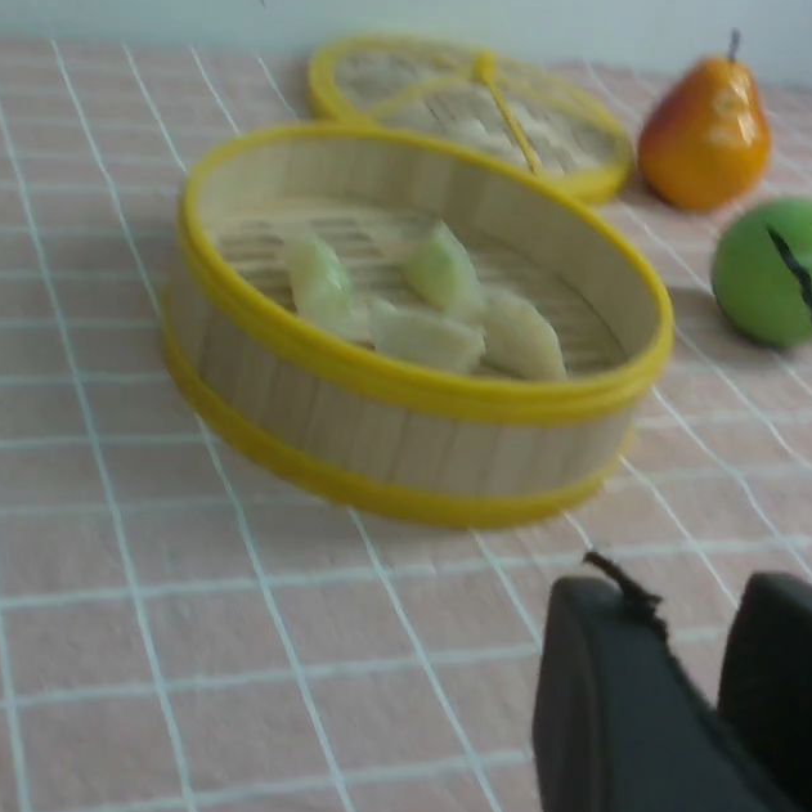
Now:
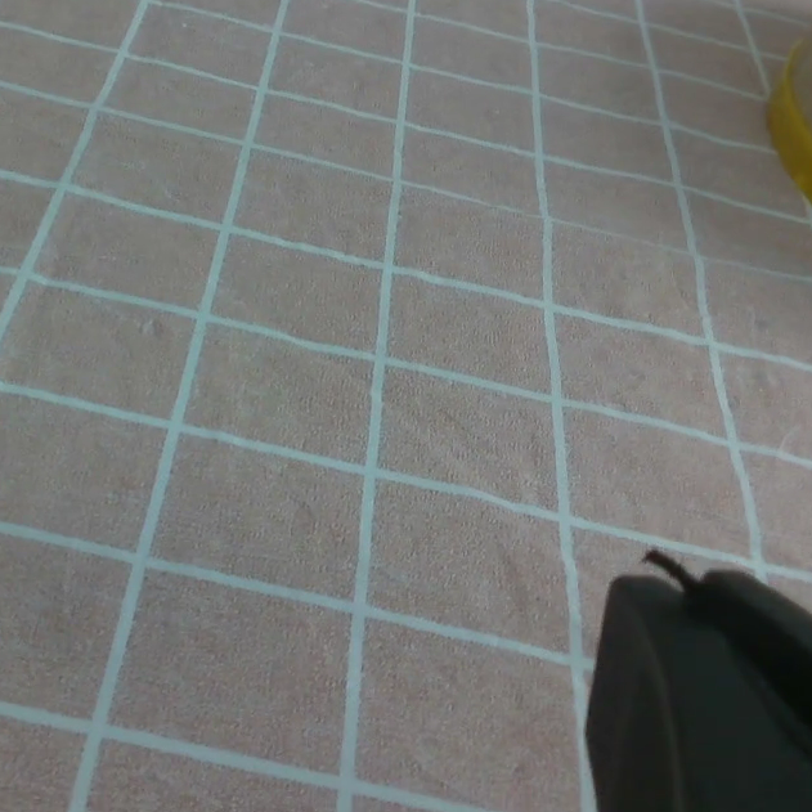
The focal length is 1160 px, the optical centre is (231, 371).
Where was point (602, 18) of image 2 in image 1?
[12, 278]
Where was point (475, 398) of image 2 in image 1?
out of view
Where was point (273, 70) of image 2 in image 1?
out of view
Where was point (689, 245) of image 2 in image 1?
[108, 496]
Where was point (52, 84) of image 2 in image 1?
out of view
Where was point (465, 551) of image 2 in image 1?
out of view
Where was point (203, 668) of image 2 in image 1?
out of view
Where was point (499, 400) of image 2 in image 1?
out of view
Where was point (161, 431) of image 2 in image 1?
out of view
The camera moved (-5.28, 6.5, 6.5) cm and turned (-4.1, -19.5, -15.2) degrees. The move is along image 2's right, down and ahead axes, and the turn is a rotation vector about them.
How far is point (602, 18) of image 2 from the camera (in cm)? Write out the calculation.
In image 1: (12, 278)
Lens distortion: small
Without the rotation = (12, 278) rotated by (4.1, 19.5, 15.2) degrees = (450, 192)
Shift in y = 192 - 18 = 174 px
Pixels from centre = 192 - 371 = -179 px
Depth = (focal length × move down - pixels from centre × move ahead) / shift = (1160 × 6.5 - (-179) × 6.5) / 174 = (7540 - (-1163.5)) / 174 = 8703.5 / 174 = 50.0 cm
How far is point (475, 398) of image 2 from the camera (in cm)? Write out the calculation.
In image 1: out of view, so can't triangulate
Estimated depth ≈ 31.0 cm
